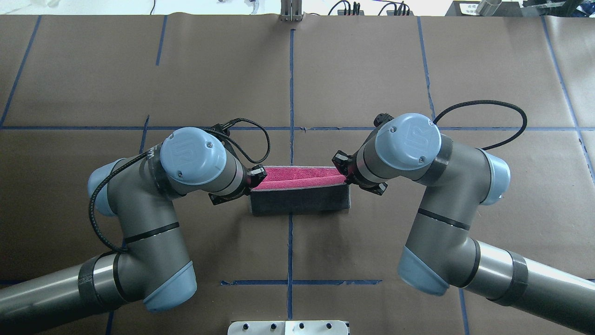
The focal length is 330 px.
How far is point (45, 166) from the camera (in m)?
0.854
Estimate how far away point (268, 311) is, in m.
0.735
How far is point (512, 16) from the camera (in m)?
1.046
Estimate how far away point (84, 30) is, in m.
1.012
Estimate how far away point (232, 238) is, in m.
0.791
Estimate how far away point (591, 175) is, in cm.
85.8
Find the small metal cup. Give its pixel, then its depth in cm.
(485, 7), 108.0 cm
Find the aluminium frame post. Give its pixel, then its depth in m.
(290, 10), 0.992 m
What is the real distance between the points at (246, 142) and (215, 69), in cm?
26.5
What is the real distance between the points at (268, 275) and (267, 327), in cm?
10.8
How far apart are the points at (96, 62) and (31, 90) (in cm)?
19.0
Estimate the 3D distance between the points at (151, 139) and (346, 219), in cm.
56.1
